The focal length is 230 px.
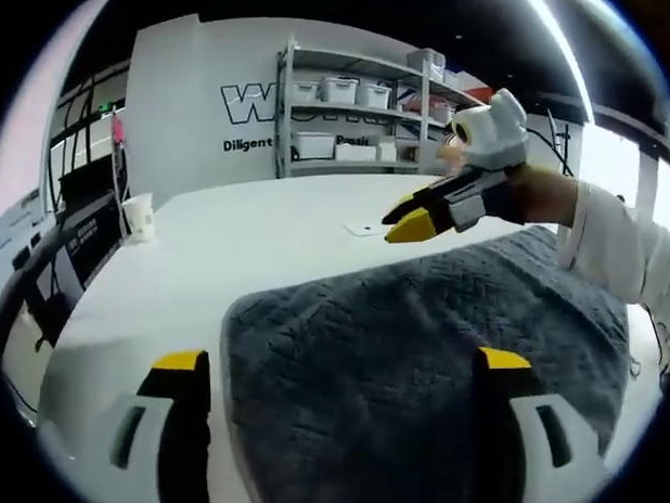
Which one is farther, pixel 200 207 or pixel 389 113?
pixel 389 113

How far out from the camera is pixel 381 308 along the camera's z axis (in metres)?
0.196

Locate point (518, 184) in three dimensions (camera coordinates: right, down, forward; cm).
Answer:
(17.3, -6.3, 15.8)

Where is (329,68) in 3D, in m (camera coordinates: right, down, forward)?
(-0.079, -2.070, 1.991)

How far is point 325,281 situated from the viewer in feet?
0.760

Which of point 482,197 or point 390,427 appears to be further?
point 482,197

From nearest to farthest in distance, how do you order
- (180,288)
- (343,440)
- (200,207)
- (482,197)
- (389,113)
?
(343,440)
(482,197)
(180,288)
(200,207)
(389,113)

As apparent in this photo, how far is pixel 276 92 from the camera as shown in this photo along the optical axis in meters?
1.985

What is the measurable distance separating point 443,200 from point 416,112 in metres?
2.966

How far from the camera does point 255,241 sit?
332mm

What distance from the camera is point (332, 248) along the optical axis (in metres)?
0.310

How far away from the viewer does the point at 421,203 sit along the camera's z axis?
24.0 centimetres

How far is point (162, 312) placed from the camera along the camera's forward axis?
179mm

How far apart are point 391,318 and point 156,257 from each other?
1.130 ft

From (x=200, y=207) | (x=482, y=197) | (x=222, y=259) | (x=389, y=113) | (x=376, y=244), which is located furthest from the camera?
(x=389, y=113)

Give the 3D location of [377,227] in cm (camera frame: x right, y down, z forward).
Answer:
(7.3, -4.2, 38.6)

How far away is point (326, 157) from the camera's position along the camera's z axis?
219.3 centimetres

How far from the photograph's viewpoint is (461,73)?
106.50 inches

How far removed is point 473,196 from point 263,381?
218mm

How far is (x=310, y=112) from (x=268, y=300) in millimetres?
2613

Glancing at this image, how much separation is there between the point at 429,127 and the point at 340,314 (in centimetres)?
329.2

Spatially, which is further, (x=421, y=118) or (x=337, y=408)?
(x=421, y=118)

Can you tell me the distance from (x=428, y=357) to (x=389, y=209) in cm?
38.3
